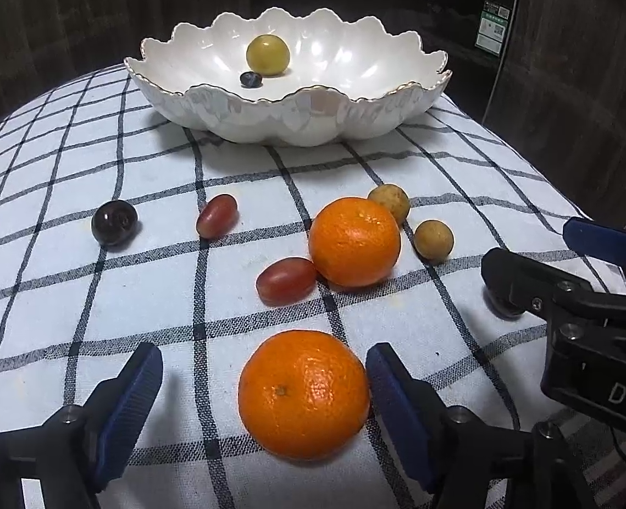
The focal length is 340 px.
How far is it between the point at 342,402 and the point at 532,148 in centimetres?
56.8

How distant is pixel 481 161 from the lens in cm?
25.9

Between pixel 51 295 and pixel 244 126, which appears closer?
pixel 51 295

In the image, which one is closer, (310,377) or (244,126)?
(310,377)

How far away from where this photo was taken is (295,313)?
159 millimetres

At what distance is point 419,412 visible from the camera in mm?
78

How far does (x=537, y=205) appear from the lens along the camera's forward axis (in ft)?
0.742

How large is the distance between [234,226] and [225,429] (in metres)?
0.116

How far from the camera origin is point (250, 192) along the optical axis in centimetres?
21.6

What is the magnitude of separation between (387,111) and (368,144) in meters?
0.061

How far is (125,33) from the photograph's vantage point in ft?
1.699

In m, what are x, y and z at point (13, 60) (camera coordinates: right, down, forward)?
(-0.535, -0.376, 0.357)

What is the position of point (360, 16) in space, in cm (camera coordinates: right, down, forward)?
(11.1, -45.8, 53.4)

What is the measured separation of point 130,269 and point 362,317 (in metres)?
0.127

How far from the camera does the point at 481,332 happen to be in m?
0.157

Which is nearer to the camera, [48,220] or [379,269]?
[379,269]

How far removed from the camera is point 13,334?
126mm

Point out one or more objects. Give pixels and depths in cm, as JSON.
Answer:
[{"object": "white scalloped bowl", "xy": [378, 111], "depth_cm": 20.1}, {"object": "yellow-green fruit", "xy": [266, 54], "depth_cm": 31.2}, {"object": "blueberry", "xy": [250, 79], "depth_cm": 30.3}, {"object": "checked cloth", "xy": [48, 303], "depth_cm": 14.4}]
